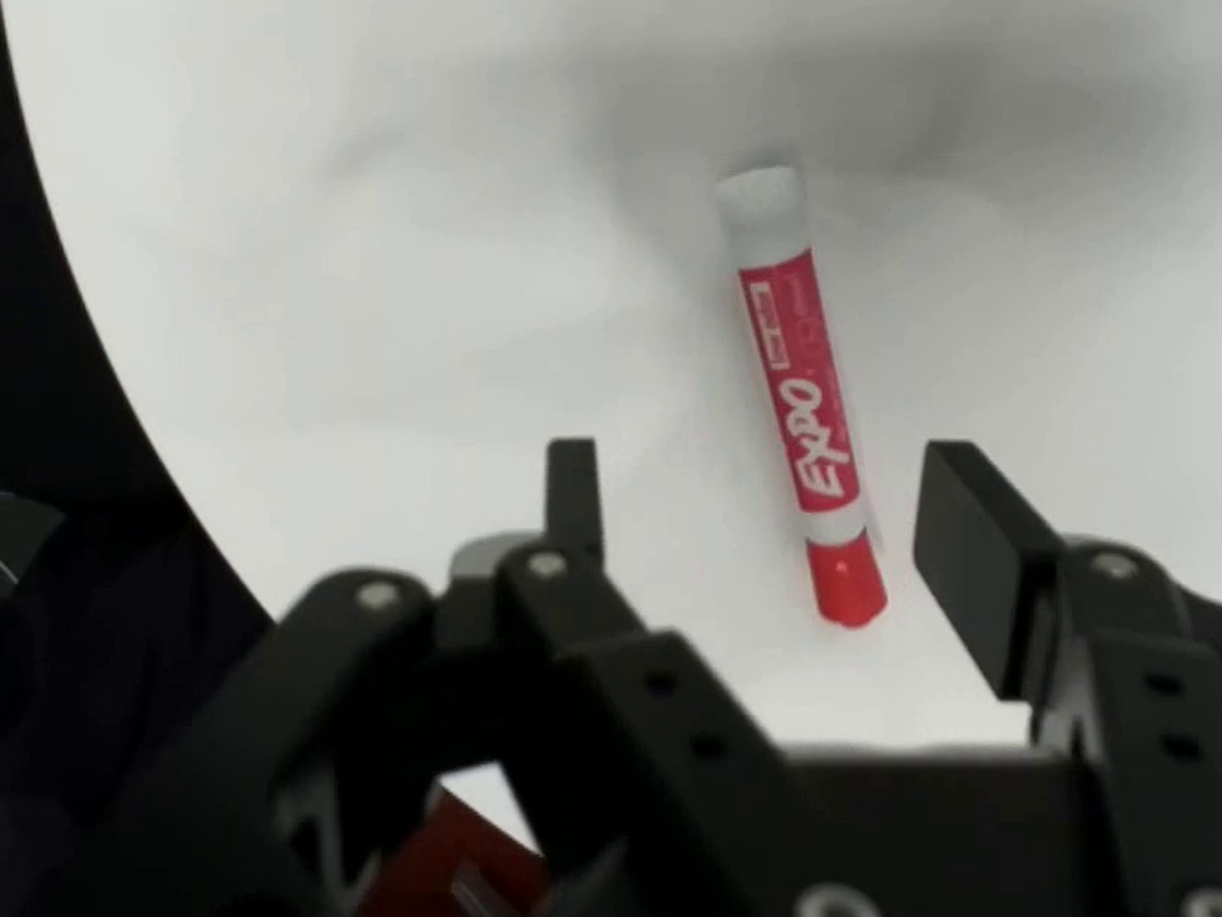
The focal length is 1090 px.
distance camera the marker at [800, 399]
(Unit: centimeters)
28.9
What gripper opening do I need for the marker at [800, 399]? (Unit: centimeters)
1.8
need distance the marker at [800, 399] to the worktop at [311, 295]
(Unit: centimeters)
15.4
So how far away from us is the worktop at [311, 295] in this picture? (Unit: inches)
13.5
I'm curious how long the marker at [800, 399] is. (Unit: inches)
5.3
